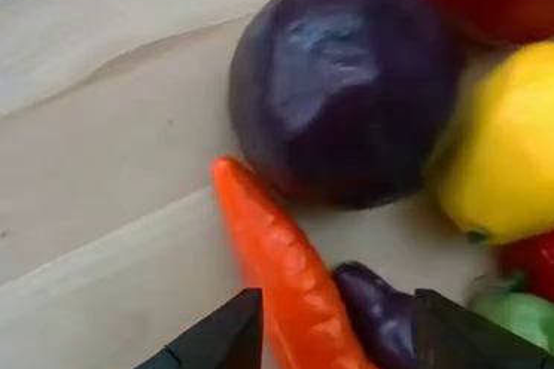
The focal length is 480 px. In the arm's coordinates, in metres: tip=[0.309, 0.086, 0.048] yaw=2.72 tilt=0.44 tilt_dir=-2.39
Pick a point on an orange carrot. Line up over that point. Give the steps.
Orange carrot: pixel (304, 311)
Spot straight below the gripper: (294, 298)
Offset right in the image ~ 0.003 m
Offset up in the image ~ -0.004 m
Image right, in the arm's axes = (cos(yaw), sin(yaw)) = (cos(2.72), sin(2.72)) = (-0.912, 0.409)
Image up, in the arm's axes = (-sin(yaw), cos(yaw)) = (-0.409, -0.912)
Move = offset right * image right + offset up * image up = 0.003 * (-0.912, 0.409) + (-0.004) * (-0.409, -0.912) = (-0.001, 0.005) m
New position = tip + move = (0.309, 0.086) + (-0.001, 0.005) = (0.308, 0.091) m
Distance to move = sqrt((-0.001)**2 + 0.005**2) = 0.005 m
Lined up to begin with (within 0.02 m)? 0.005 < 0.02, so yes
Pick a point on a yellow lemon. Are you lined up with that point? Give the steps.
Yellow lemon: pixel (538, 136)
Spot straight below the gripper: (294, 298)
Offset right in the image ~ 0.067 m
Offset up in the image ~ 0.046 m
Image right, in the arm's axes = (cos(yaw), sin(yaw)) = (cos(2.72), sin(2.72)) = (-0.912, 0.409)
Image up, in the arm's axes = (-sin(yaw), cos(yaw)) = (-0.409, -0.912)
Move = offset right * image right + offset up * image up = 0.067 * (-0.912, 0.409) + 0.046 * (-0.409, -0.912) = (-0.080, -0.015) m
New position = tip + move = (0.309, 0.086) + (-0.080, -0.015) = (0.229, 0.071) m
Distance to move = sqrt((-0.080)**2 + (-0.015)**2) = 0.081 m
Lined up (within 0.02 m)? 0.081 >= 0.02, so no
